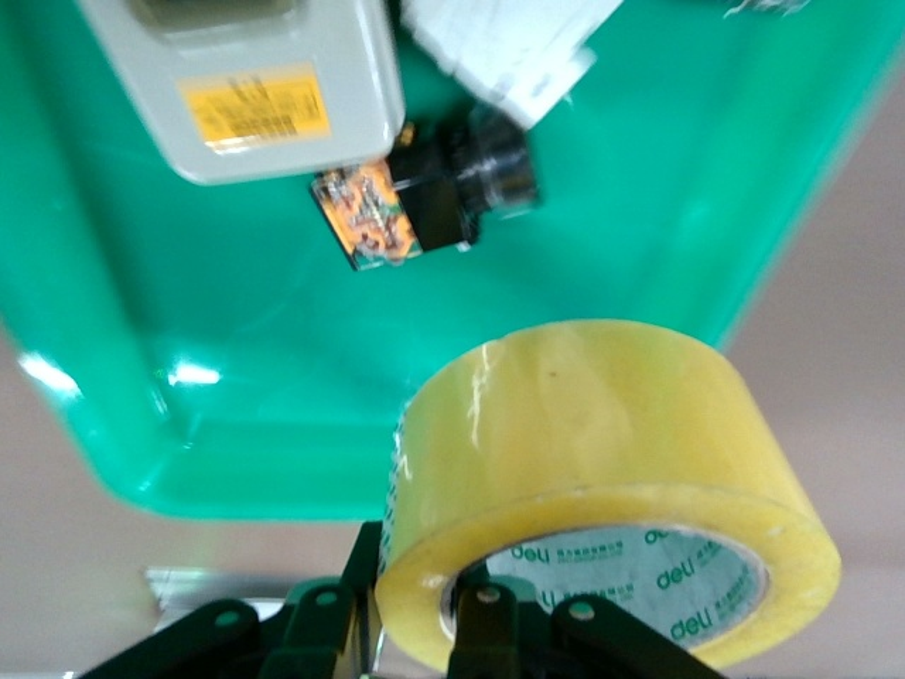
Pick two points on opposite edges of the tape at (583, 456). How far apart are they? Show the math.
Actual size ≈ 8.9 cm
Edges: (391, 496), (802, 492)
Apparent size = √((802 − 391)² + (496 − 492)²) = 411 px
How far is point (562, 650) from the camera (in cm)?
10.6
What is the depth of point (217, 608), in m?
0.110
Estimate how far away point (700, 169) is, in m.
0.190
